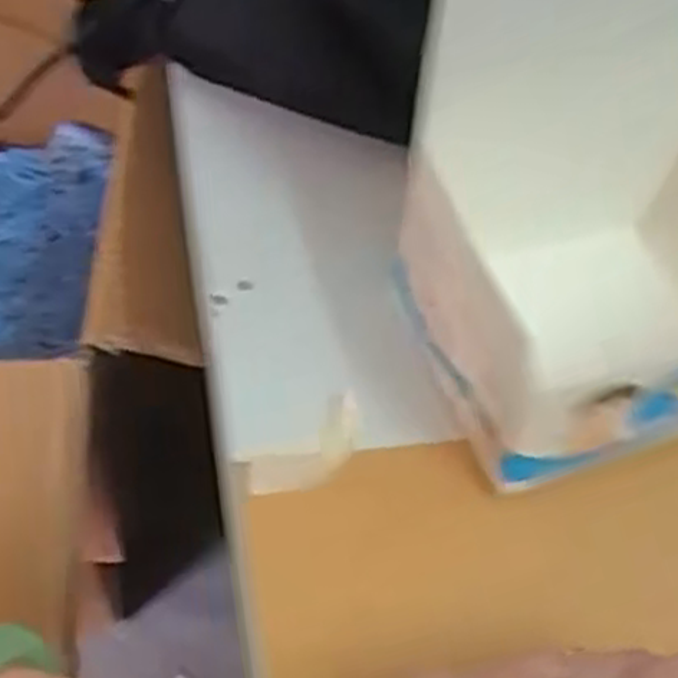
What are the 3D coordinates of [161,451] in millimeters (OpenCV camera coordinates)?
(-98, 62, 569)

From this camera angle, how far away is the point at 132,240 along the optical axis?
55.7cm

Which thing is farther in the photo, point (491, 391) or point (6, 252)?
point (6, 252)

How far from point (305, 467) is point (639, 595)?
12.8cm

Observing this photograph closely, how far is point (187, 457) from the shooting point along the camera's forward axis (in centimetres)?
57.4

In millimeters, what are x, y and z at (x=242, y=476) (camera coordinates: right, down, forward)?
(-37, 51, 388)

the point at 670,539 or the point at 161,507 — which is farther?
the point at 161,507

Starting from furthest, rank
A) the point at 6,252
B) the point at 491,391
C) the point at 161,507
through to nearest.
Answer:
the point at 6,252 > the point at 161,507 > the point at 491,391

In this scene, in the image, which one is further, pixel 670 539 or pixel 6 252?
pixel 6 252

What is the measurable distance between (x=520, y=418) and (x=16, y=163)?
0.606 meters

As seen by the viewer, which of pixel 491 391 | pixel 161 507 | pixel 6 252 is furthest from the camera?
pixel 6 252

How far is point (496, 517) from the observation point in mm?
387

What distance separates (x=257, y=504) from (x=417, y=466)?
6.0 centimetres

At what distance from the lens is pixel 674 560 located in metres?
0.386

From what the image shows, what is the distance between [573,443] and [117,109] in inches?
22.30

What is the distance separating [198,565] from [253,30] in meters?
0.296

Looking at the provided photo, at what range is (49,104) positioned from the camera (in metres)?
0.803

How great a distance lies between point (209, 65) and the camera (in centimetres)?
48.2

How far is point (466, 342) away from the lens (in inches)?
14.40

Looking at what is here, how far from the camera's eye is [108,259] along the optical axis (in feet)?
1.860

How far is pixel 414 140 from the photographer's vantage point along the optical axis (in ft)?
1.230

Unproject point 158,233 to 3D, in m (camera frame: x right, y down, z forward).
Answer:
(-0.096, -0.056, 0.546)

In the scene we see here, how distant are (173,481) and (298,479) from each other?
209 millimetres
